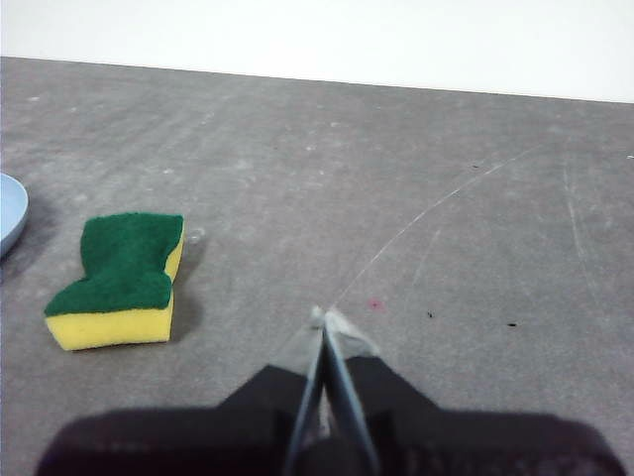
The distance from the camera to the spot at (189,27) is 73.8cm.
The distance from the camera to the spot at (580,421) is 24.2cm.
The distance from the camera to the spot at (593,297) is 32.3cm.
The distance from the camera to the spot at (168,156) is 49.3cm.
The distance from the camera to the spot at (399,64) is 72.2cm.
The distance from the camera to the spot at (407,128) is 58.5cm.
